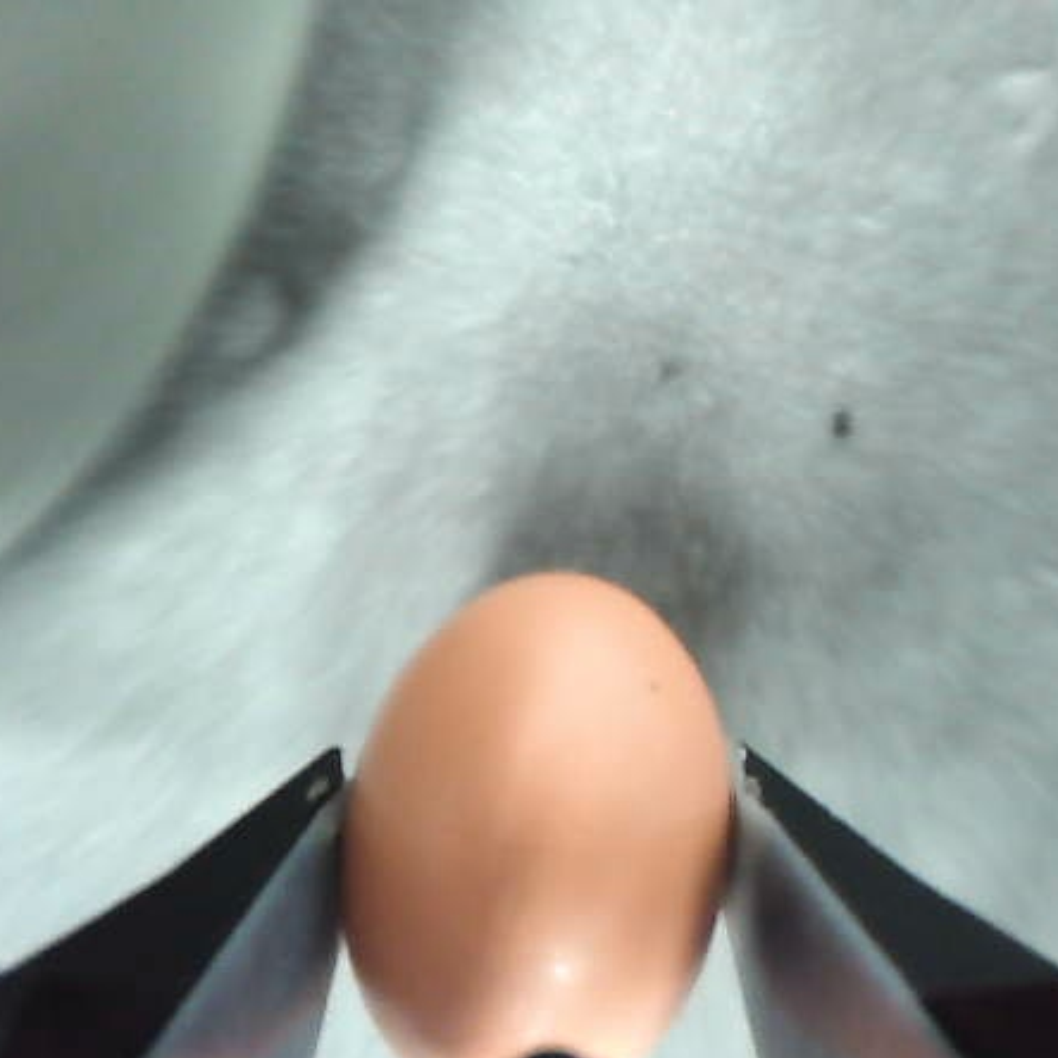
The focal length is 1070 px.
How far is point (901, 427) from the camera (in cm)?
14.7
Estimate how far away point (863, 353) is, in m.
0.147
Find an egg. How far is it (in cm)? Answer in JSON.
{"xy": [542, 811], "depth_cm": 9.9}
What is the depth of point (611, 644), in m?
0.112
